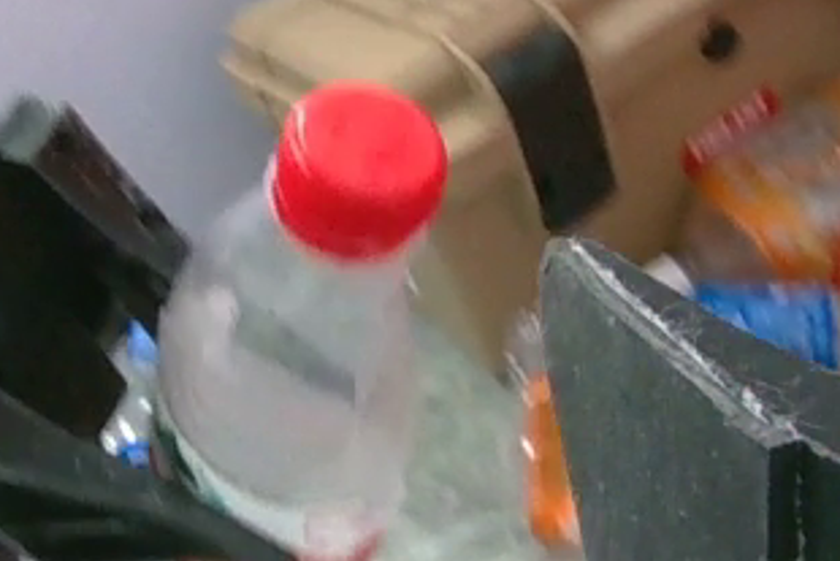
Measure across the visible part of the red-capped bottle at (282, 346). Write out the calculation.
Physical size ~ 5.9 cm
Opposite edges: (159, 331), (415, 364)
Size in pixels = sqrt((415 - 159)**2 + (364 - 331)**2) = 258 px
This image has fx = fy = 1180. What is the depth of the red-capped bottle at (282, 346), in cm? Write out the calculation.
Depth = focal length * physical size / size in pixels = 1180 * 5.9 / 258 = 27.0 cm
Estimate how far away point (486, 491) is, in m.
0.637
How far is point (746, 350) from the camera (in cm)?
10.2
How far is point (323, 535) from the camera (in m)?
0.291
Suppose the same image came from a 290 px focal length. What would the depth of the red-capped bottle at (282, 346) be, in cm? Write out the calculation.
Depth = focal length * physical size / size in pixels = 290 * 5.9 / 258 = 6.6 cm
